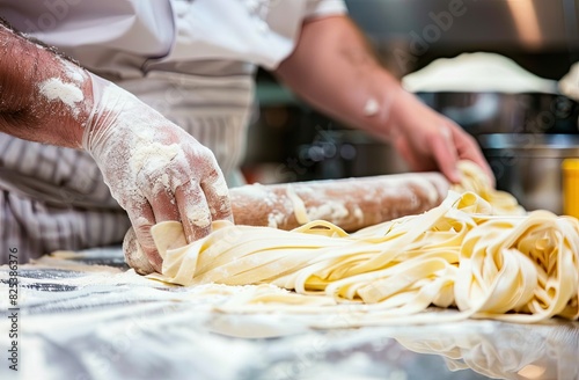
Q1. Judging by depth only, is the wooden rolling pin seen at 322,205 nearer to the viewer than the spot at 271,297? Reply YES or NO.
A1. NO

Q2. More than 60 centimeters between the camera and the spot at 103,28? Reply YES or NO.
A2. YES

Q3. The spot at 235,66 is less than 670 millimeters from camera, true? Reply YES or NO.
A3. NO

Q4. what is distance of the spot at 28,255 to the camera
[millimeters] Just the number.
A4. 1224

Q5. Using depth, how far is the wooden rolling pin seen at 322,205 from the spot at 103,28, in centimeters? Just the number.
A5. 29.9

